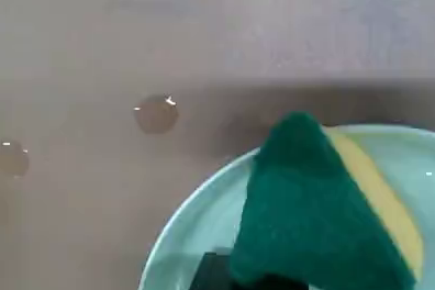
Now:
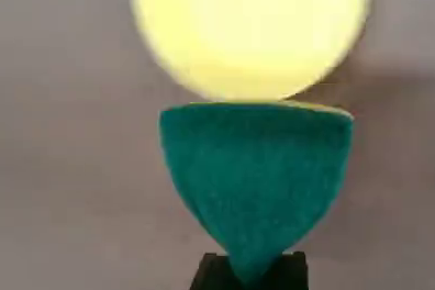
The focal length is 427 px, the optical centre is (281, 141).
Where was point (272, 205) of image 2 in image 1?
moved
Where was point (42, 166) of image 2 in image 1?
out of view
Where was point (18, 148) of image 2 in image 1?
out of view
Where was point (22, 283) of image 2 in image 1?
out of view
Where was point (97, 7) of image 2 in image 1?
out of view
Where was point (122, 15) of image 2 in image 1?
out of view
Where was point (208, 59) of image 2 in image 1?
out of view
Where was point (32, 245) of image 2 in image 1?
out of view
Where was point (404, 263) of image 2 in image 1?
out of view
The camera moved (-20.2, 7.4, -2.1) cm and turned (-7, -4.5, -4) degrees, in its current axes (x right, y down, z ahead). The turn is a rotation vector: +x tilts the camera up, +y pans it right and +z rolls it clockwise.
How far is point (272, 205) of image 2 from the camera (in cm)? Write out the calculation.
Same point in image 1: it moved, so can't triangulate
Depth ≈ 12.9 cm
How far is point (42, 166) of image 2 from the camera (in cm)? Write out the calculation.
Same point in image 1: out of view, so can't triangulate
Depth ≈ 32.7 cm
